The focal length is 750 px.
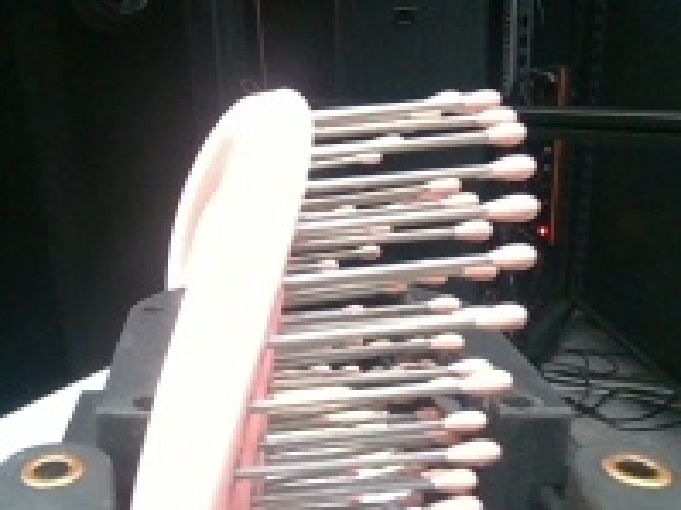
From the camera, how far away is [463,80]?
1411mm

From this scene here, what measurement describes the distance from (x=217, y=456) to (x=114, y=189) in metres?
1.300

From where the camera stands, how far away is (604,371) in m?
1.891

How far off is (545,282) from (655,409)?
40.2 centimetres

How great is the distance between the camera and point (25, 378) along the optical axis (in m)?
1.210

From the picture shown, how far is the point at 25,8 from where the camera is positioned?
110.3 centimetres

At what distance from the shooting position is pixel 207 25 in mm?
1269

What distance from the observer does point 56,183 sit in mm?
1197

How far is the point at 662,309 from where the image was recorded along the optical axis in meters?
1.672

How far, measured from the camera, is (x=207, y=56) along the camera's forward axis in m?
1.289

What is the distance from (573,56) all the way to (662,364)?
0.721 meters

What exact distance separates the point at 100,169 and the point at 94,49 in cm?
19.9

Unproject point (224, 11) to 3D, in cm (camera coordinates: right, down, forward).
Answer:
(-20.1, -41.0, 127.0)

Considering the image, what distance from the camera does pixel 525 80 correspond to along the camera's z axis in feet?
6.134

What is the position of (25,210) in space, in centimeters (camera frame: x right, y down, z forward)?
(-51.2, -7.4, 115.8)

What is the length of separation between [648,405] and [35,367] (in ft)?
4.417

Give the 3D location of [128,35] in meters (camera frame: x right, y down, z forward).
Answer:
(-0.368, -0.378, 1.269)

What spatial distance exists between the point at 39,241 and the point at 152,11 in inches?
17.75
